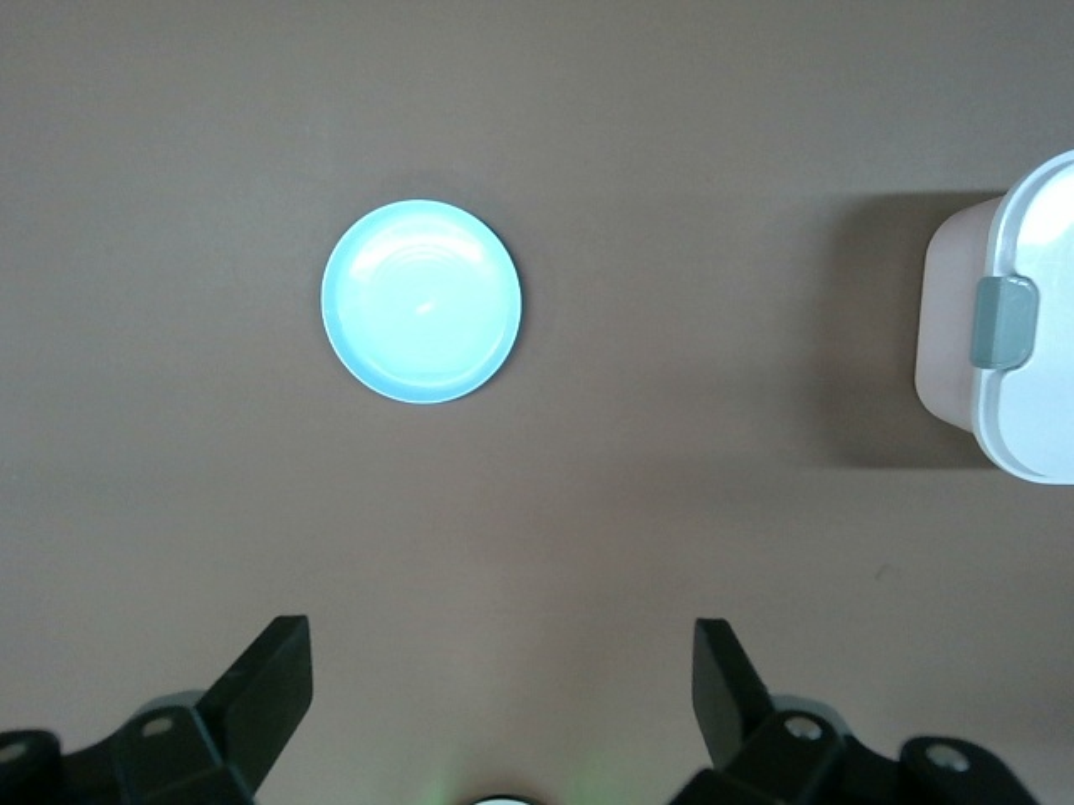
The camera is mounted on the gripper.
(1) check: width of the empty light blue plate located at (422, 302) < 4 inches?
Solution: No.
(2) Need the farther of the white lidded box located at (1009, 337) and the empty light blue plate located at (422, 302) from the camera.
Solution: The empty light blue plate sits farther back.
